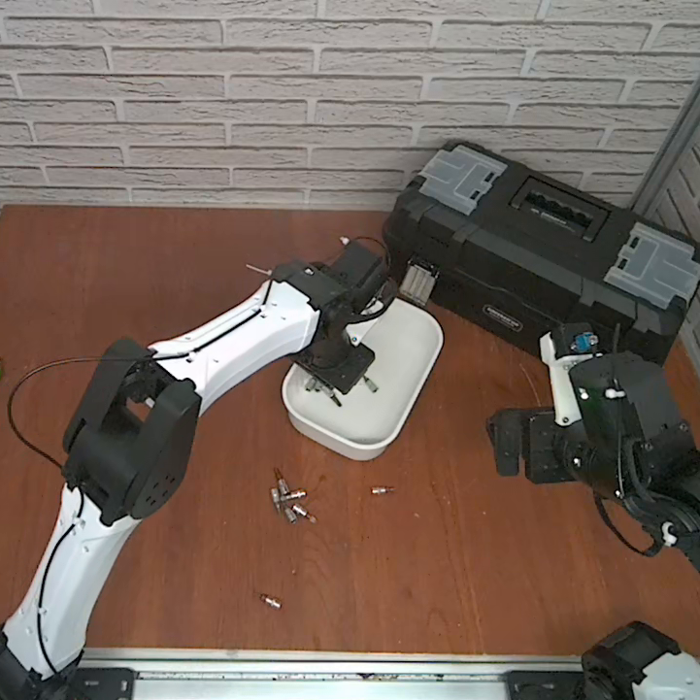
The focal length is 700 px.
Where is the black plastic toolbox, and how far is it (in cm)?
(627, 285), 90.1 cm
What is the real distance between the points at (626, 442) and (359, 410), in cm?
46.5
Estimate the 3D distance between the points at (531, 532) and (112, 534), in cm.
56.1
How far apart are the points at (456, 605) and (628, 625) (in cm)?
18.9
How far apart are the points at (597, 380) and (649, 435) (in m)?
0.053
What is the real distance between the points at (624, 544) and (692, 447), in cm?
10.8
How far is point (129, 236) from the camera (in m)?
1.194
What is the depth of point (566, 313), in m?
0.925
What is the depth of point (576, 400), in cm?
56.7
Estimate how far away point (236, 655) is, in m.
0.808
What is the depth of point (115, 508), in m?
0.566
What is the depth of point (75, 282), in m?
1.132
